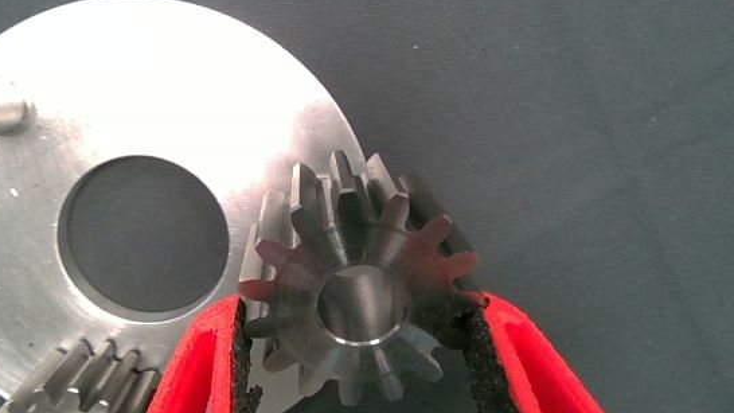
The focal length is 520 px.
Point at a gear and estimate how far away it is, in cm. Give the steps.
Location: (347, 284)
Edge pixels: (262, 211), (434, 359)
Size in pixels = √((434 − 262)² + (359 − 211)²) = 227 px
Actual size ≈ 4.1 cm
Depth = focal length × actual size ÷ size in pixels = 520 × 4.1 ÷ 227 = 9.4 cm
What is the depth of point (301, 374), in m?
0.094
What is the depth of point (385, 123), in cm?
15.8
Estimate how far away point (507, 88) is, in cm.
15.7
